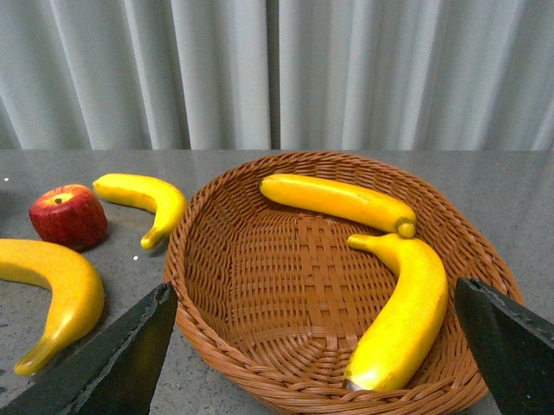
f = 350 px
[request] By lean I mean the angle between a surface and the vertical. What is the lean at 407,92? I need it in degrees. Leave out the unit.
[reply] 4
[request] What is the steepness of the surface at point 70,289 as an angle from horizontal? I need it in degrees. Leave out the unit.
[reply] 2
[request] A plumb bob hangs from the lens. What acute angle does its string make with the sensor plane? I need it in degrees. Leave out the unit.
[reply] 29
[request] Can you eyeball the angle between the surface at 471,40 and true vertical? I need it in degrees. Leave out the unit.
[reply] 4
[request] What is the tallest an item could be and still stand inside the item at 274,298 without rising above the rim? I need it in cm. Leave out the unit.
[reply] 5.8
